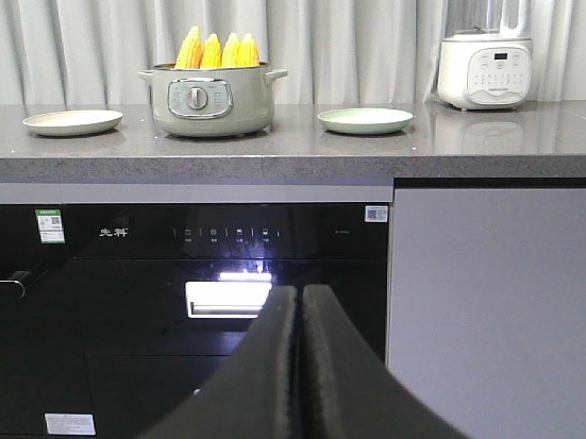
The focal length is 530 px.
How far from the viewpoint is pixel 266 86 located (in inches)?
40.73

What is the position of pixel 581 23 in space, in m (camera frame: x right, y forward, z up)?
(0.757, 1.368, 0.516)

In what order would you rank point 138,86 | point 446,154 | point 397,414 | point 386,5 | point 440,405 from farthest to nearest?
1. point 138,86
2. point 386,5
3. point 440,405
4. point 446,154
5. point 397,414

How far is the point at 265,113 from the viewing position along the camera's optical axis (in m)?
1.044

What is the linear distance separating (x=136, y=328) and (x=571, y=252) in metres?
0.812

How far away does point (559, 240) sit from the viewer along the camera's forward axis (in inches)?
36.18

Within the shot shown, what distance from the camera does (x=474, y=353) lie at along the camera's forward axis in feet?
3.328

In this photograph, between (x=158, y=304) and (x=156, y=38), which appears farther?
(x=156, y=38)

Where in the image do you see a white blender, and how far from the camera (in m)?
[490, 39], 1.210 m

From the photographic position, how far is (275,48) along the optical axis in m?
1.450

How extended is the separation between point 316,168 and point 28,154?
19.99 inches

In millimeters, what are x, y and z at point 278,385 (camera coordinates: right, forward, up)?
(-2, 79, -24)

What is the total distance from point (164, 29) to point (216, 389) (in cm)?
149.7

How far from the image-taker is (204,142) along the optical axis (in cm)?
99.7

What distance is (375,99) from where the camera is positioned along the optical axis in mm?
1478

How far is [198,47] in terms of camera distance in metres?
1.109

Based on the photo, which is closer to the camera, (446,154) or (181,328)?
(446,154)

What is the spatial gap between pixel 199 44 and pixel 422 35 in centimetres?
63.9
